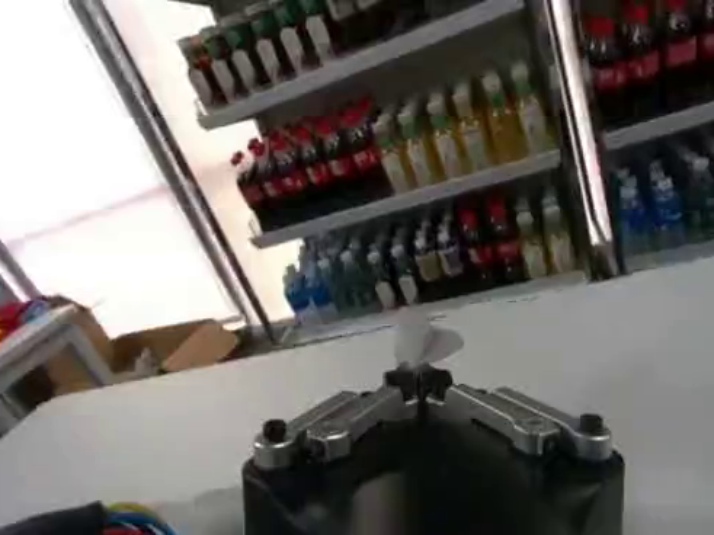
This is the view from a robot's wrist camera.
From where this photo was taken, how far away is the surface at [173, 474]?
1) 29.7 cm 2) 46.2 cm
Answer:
2
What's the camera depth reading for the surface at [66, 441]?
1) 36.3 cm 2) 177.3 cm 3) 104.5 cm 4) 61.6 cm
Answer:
4
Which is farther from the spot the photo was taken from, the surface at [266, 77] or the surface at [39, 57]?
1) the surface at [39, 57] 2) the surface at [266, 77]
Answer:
1
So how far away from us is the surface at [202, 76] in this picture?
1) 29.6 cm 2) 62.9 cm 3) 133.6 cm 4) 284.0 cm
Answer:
3
